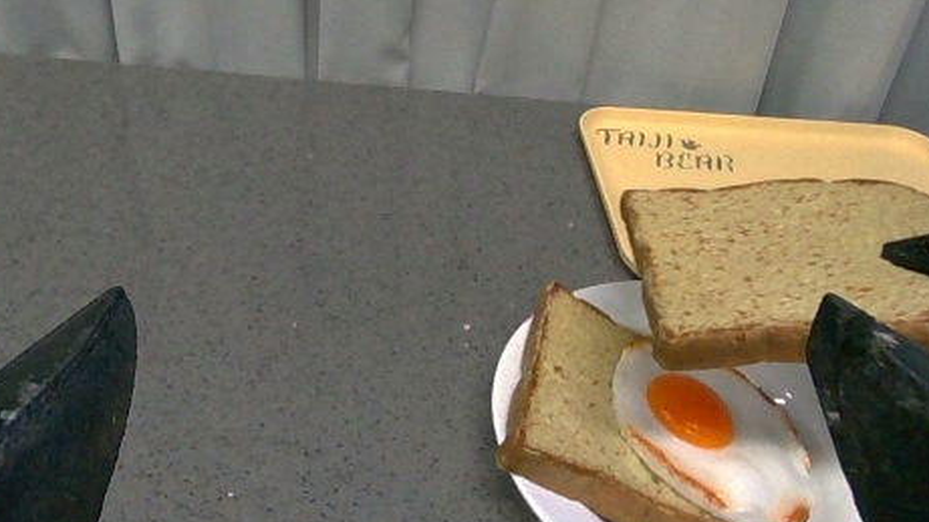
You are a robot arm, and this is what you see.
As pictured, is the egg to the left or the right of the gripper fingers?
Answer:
right
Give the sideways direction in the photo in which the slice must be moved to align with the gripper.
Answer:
left
